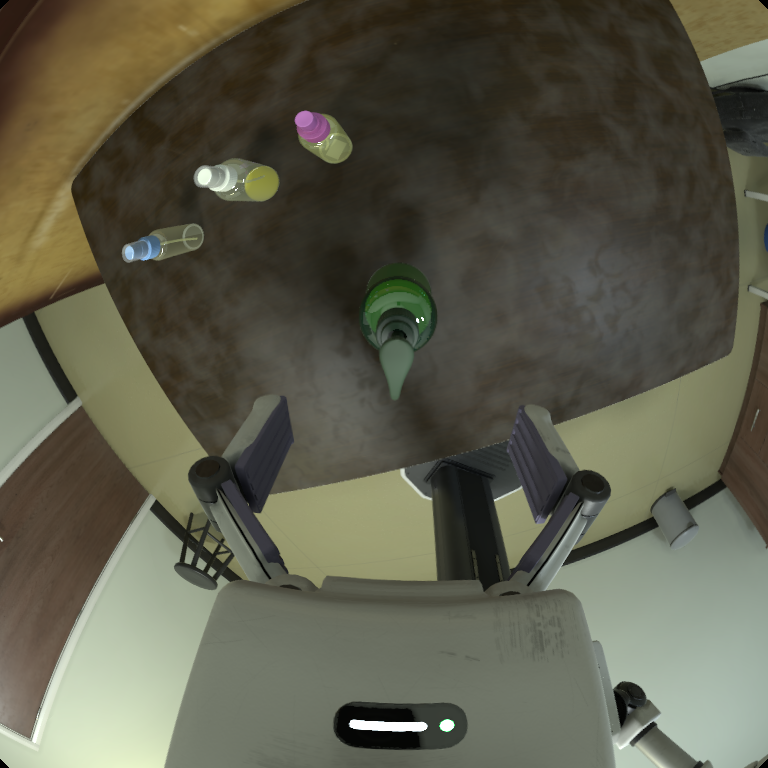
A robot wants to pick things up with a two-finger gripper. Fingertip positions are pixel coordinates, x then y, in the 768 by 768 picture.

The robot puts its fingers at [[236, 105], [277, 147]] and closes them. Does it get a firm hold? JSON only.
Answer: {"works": false, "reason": "misses"}

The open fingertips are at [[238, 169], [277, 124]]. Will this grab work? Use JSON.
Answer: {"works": false, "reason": "misses"}

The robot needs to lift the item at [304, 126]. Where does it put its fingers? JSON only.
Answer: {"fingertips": [[288, 139], [344, 121]]}

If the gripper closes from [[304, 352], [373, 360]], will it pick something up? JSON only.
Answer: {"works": false, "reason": "finger_hits_object"}

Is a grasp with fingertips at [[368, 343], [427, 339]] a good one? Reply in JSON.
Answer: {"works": true}

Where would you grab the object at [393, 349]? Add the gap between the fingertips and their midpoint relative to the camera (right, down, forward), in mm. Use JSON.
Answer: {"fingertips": [[367, 352], [427, 352]], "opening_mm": 41, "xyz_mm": [9, -22, 223]}

